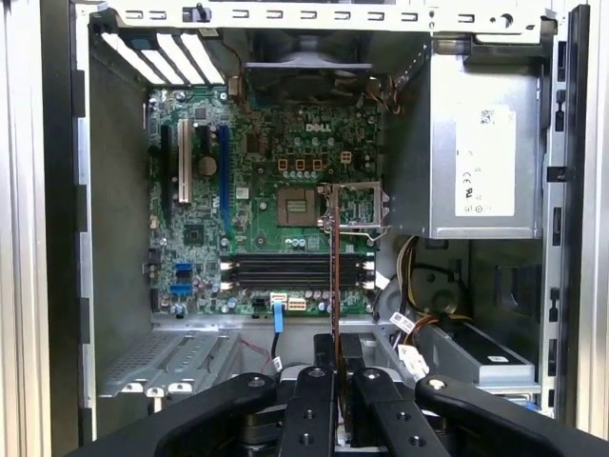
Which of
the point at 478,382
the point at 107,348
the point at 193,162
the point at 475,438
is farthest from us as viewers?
the point at 193,162

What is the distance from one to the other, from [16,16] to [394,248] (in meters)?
0.483

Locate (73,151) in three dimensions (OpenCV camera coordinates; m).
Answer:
(-0.153, -0.053, 0.246)

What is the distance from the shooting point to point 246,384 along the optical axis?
10.7 cm

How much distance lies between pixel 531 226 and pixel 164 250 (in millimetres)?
342

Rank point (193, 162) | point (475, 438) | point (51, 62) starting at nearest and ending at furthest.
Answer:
point (475, 438) → point (51, 62) → point (193, 162)

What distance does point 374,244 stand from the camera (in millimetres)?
407

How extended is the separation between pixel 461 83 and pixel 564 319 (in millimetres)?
180

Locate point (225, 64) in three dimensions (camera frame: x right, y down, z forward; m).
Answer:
(-0.071, -0.149, 0.332)

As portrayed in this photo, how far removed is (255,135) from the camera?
399mm

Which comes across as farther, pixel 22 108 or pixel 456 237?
pixel 22 108

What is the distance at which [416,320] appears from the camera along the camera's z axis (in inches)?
16.22

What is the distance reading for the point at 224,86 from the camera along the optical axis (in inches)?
15.71

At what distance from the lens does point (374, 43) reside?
0.867 ft

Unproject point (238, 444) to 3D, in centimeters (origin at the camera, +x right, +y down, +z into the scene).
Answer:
(-1.8, 5.7, 10.1)

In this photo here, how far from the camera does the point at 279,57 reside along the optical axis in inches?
10.28

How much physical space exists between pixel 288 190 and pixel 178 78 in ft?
0.519

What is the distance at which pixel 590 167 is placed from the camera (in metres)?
0.250

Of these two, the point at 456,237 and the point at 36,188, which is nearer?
the point at 456,237

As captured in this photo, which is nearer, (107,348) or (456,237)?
(456,237)

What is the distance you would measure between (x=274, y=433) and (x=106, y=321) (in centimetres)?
24.0

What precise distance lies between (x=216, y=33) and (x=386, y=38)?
0.384 feet

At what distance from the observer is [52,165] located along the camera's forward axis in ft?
0.806
